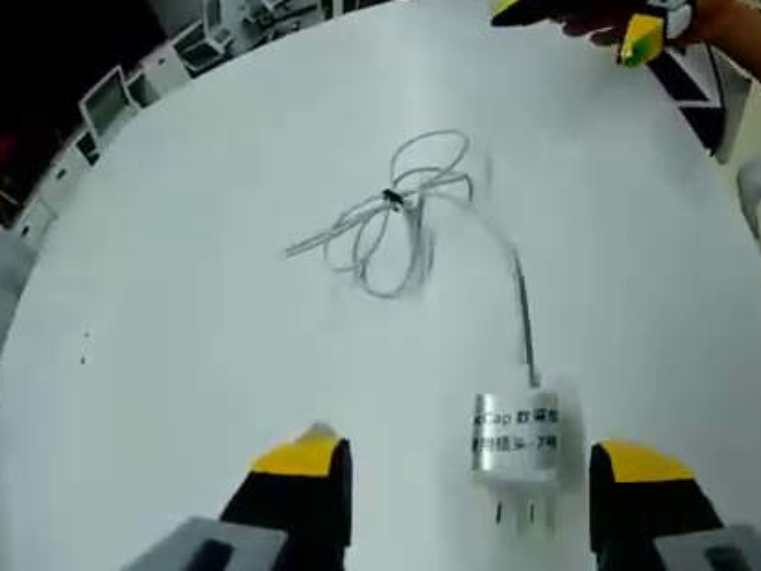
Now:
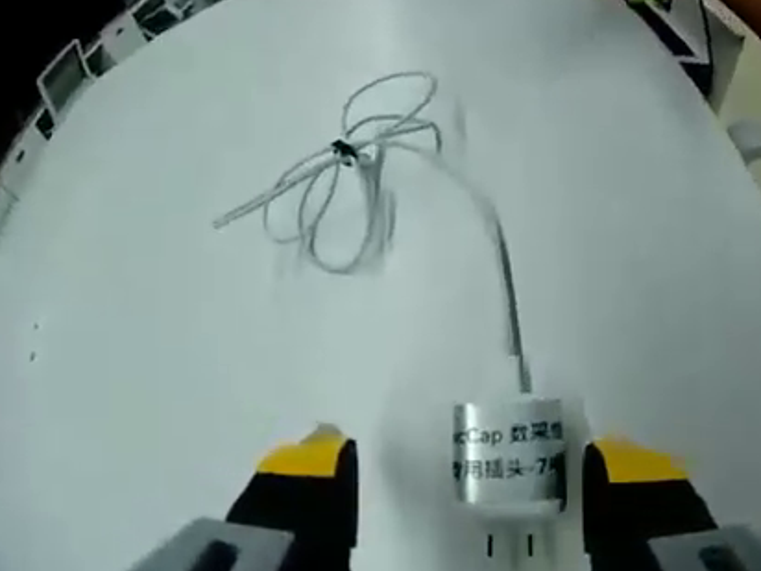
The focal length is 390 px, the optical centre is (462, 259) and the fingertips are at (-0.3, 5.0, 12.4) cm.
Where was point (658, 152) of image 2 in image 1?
[660, 198]
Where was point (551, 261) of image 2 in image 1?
[561, 290]
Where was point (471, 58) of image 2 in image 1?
[498, 115]
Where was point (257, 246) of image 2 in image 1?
[313, 274]
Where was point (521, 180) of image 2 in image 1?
[539, 224]
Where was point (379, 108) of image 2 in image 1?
[422, 161]
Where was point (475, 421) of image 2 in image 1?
[491, 407]
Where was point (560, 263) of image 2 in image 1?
[568, 292]
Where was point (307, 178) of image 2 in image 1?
[361, 220]
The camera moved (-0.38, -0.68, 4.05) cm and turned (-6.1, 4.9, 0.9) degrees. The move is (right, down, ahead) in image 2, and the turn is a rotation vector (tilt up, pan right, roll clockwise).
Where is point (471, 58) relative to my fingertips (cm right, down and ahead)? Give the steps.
Match in image 1: (498, 115)
Lens distortion: too large to triangulate
Depth by eye ~ 26.3 cm
Right of the camera ~ 0.7 cm
Down from the camera ~ -15.0 cm
From the fingertips = (right, down, depth) - fingertips = (0.7, -15.0, 26.3) - (-0.3, 5.0, 12.4) = (1.0, -20.0, 13.9) cm
Between the fingers? no
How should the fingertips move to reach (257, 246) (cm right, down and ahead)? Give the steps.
Match in image 1: (313, 274)
Lens distortion: too large to triangulate
Depth by eye ~ 20.5 cm
Right of the camera ~ -12.0 cm
Down from the camera ~ -0.7 cm
From the fingertips = (right, down, depth) - fingertips = (-12.0, -0.7, 20.5) - (-0.3, 5.0, 12.4) = (-11.7, -5.7, 8.1) cm
Between the fingers? no
